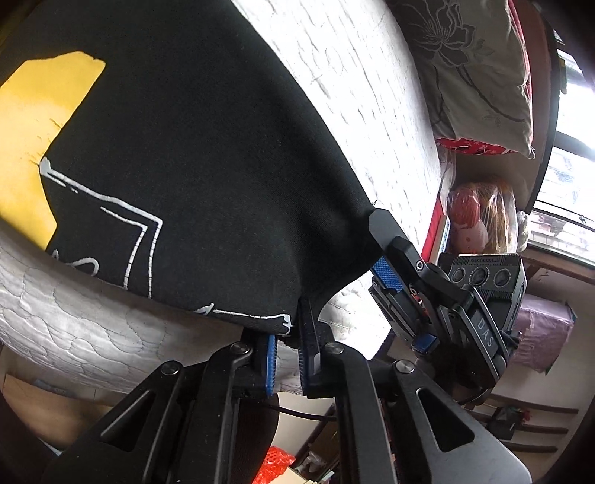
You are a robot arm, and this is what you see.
From where the picture was taken, pixel (215,223) is about 9.1 cm away.
Going straight from pixel (296,220) to pixel (138,276) covers 7.9 cm.
From the lens, pixel (456,213) is about 71.4 cm away.
Going straight from pixel (422,335) to pixel (388,244) covers 8.2 cm.
Pixel (388,244) has a depth from the camera of 11.9 cm.
The distance between the camera and pixel (243,169) comes out to 9.4 cm.
